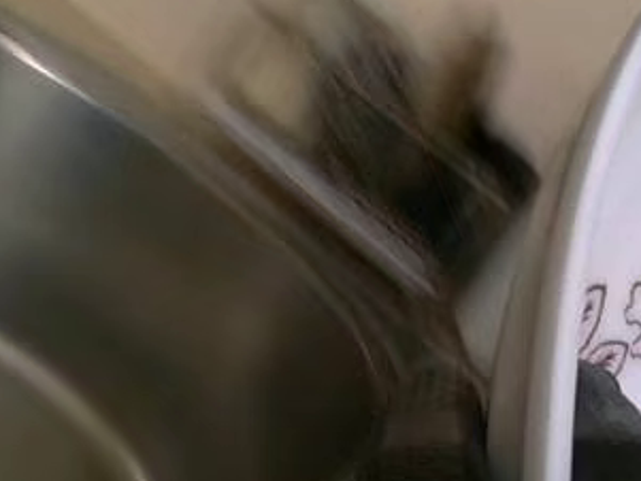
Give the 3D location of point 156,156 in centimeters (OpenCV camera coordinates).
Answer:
(-8.9, -4.5, 49.7)

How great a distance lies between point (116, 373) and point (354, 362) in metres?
0.152

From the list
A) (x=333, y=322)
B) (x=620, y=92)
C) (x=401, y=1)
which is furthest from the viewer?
(x=401, y=1)

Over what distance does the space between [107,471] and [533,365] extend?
408 mm

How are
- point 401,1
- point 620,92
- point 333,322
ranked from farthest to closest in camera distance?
point 401,1
point 333,322
point 620,92

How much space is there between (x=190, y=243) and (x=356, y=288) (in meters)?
0.096

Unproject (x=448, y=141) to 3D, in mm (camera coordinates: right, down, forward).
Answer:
(70, -53, 466)

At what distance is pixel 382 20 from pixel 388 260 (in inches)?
5.99

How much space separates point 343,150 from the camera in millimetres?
497

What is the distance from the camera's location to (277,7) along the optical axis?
0.587 metres

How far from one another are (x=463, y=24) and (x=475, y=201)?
12.7 centimetres

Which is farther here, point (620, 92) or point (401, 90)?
point (401, 90)

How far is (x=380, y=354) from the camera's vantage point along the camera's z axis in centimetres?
39.4

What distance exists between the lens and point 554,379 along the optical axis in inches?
2.73

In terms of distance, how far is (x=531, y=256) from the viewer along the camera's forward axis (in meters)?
0.080

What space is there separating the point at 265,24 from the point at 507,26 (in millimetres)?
150

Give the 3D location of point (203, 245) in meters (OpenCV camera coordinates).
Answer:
(-0.062, 0.004, 0.477)

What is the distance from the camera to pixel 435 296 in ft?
1.534

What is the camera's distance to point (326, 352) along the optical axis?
15.86 inches

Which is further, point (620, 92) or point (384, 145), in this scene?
point (384, 145)

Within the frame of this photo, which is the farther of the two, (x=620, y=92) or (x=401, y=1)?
(x=401, y=1)

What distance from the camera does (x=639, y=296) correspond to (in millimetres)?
116

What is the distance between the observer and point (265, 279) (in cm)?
45.4
